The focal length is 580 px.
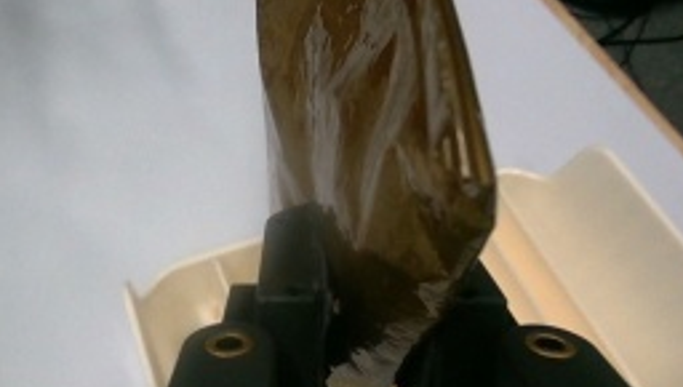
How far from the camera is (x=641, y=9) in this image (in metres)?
1.633

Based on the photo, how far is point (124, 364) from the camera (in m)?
0.274

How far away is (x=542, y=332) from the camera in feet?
0.254

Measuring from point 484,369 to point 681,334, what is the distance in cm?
23.3

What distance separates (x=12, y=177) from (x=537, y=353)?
330 millimetres

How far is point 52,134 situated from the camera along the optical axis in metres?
0.344

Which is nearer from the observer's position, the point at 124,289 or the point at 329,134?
the point at 329,134

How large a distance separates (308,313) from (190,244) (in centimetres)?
25.7

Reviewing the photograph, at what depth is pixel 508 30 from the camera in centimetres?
48.3

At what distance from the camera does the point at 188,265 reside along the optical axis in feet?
0.834

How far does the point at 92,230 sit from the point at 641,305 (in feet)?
0.936

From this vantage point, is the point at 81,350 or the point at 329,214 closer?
the point at 329,214

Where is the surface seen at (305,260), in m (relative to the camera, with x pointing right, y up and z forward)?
(-0.005, -0.010, 0.085)

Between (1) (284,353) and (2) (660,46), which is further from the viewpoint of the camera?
(2) (660,46)

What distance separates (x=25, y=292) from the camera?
0.285m

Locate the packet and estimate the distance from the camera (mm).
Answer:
[374, 110], 71 mm

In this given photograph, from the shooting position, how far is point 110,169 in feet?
1.107

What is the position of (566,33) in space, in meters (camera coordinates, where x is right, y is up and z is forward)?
(0.182, 0.129, 0.495)
